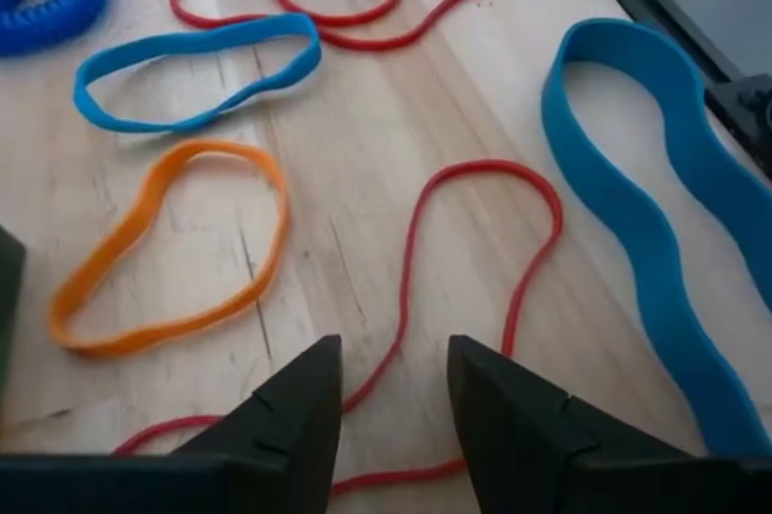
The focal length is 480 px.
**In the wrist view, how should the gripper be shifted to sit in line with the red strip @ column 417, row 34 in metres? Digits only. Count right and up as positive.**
[+0.010, +0.075]

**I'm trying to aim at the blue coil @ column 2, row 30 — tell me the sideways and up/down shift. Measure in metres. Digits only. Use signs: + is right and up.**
[-0.118, +0.075]

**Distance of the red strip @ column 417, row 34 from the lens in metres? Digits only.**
0.157

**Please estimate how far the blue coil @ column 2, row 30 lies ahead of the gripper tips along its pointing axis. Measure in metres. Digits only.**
0.064

